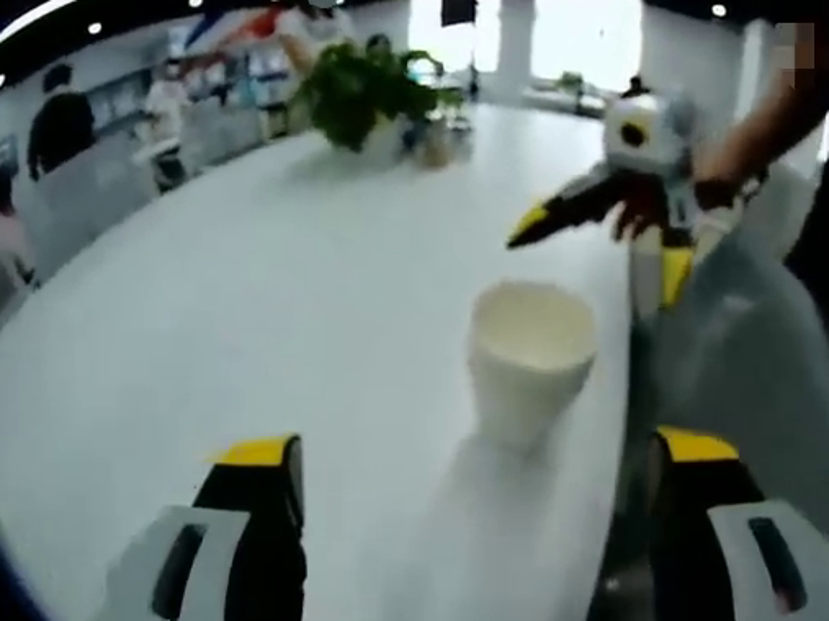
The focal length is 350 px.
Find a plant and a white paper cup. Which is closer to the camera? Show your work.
Plant: at (354, 90), depth ~ 57.0 cm
White paper cup: at (532, 340), depth ~ 17.9 cm
Compare the depths: 17.9 < 57.0
Closer to the camera: white paper cup
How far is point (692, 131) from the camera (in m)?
0.23
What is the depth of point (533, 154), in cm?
90.0
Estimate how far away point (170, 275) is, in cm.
39.7
